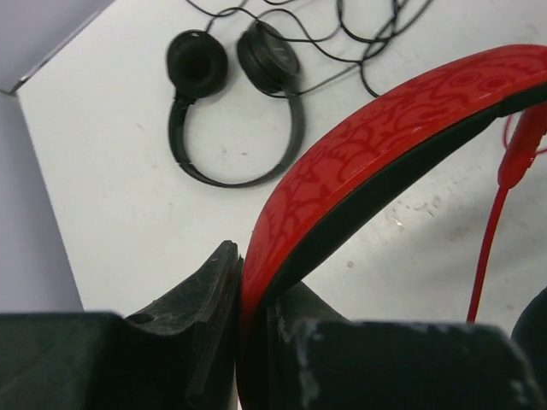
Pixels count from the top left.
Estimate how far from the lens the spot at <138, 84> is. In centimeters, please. Maybe 48.9 centimeters.
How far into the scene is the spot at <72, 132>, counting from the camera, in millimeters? 530 millimeters.
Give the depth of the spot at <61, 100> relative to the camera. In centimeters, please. About 54.3 centimeters.
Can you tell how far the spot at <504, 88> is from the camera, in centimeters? I'd say 7.2 centimeters.
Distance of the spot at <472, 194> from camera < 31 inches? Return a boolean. true
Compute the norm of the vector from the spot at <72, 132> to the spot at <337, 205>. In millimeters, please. About 555 millimeters apart.
